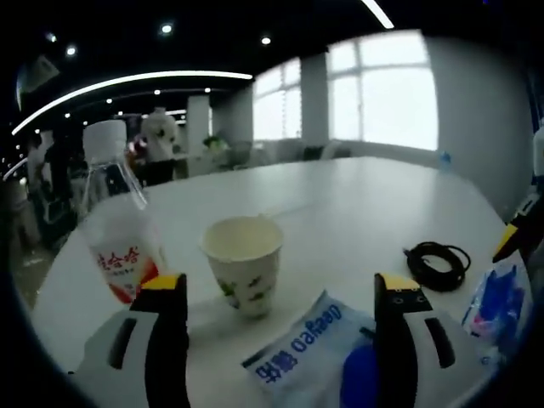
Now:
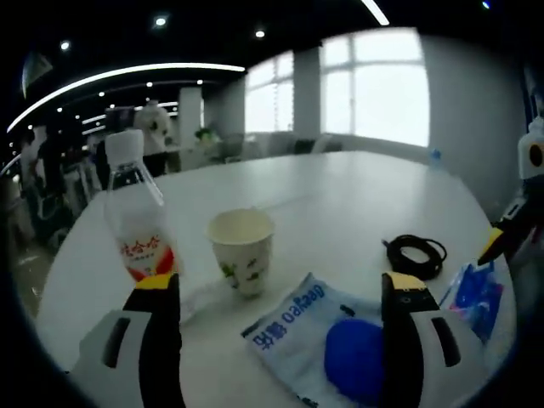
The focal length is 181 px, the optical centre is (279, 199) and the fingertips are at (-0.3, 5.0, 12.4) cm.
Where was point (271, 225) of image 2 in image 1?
[280, 234]
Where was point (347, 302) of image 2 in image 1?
[368, 323]
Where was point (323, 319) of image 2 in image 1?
[340, 345]
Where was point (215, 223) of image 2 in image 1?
[212, 232]
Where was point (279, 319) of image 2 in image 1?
[288, 348]
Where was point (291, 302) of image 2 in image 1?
[303, 327]
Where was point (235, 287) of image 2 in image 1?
[236, 307]
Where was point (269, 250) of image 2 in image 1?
[276, 265]
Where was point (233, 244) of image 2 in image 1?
[231, 260]
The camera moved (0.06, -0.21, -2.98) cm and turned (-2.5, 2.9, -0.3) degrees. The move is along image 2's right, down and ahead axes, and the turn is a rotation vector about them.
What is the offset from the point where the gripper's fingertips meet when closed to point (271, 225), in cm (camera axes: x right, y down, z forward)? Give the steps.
Same point in image 1: (280, 234)
Lens distortion: small
Corrected for the turn = (280, 234) rotated by (2.5, -2.9, 0.3) degrees = (271, 226)
Disparity in y = 226 - 225 = 1 px, too small to triangulate
Depth by eye ~ 17.3 cm
Right of the camera = (x - centre x) * depth / focal length = (271 - 279) * 17.3 / 181 = -0.8 cm
Down from the camera = (y - centre y) * depth / focal length = (225 - 199) * 17.3 / 181 = 2.5 cm
From the fingertips = (right, down, depth) - fingertips = (-0.8, 2.5, 17.3) - (-0.3, 5.0, 12.4) = (-0.5, -2.5, 4.9) cm
If I closed now, would that point be between the fingertips? no
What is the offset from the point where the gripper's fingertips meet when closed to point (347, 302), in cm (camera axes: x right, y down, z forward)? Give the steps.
Same point in image 1: (368, 323)
Lens distortion: too large to triangulate
Depth by eye ~ 15.2 cm
Right of the camera ~ 6.9 cm
Down from the camera ~ 10.5 cm
From the fingertips = (right, down, depth) - fingertips = (6.9, 10.5, 15.2) - (-0.3, 5.0, 12.4) = (7.2, 5.5, 2.8) cm
If I closed now, would that point be between the fingertips? no
